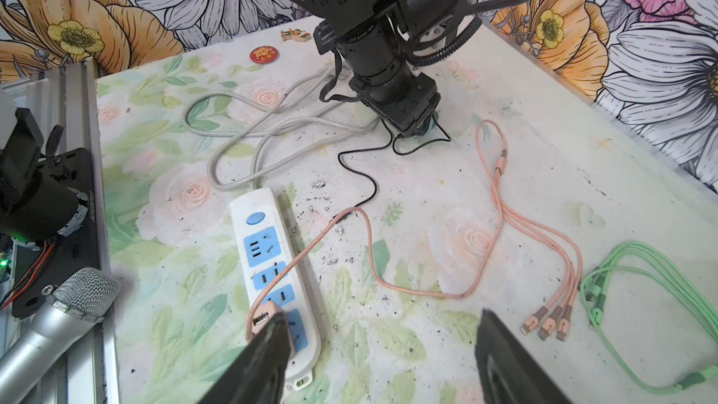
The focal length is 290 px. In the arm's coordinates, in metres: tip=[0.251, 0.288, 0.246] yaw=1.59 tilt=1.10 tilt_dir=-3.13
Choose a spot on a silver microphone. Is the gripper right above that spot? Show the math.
Silver microphone: pixel (77, 305)
Where the gripper would land: (373, 370)
Gap right in the image ≈ -0.276 m
Gap up in the image ≈ 0.047 m
Image right, in the arm's axes = (cos(yaw), sin(yaw)) = (cos(1.59), sin(1.59)) = (-0.019, 1.000)
Image up, in the arm's axes = (-sin(yaw), cos(yaw)) = (-1.000, -0.019)
Move = gap right × image right + gap up × image up = -0.276 × (-0.019, 1.000) + 0.047 × (-1.000, -0.019) = (-0.042, -0.277) m
Goal = tip + move = (0.251, 0.288) + (-0.042, -0.277) = (0.209, 0.011) m
Distance to move = √((-0.042)² + (-0.277)²) = 0.280 m
Lined up (within 0.02 m)? 0.280 ≥ 0.02, so no
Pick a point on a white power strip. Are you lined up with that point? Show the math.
White power strip: pixel (264, 245)
Where the gripper would land: (373, 370)
Gap right in the image ≈ -0.119 m
Gap up in the image ≈ 0.105 m
Image right, in the arm's axes = (cos(yaw), sin(yaw)) = (cos(1.59), sin(1.59)) = (-0.019, 1.000)
Image up, in the arm's axes = (-sin(yaw), cos(yaw)) = (-1.000, -0.019)
Move = gap right × image right + gap up × image up = -0.119 × (-0.019, 1.000) + 0.105 × (-1.000, -0.019) = (-0.103, -0.121) m
Goal = tip + move = (0.251, 0.288) + (-0.103, -0.121) = (0.148, 0.167) m
Distance to move = √((-0.103)² + (-0.121)²) = 0.159 m
Lined up (within 0.02 m)? 0.159 ≥ 0.02, so no
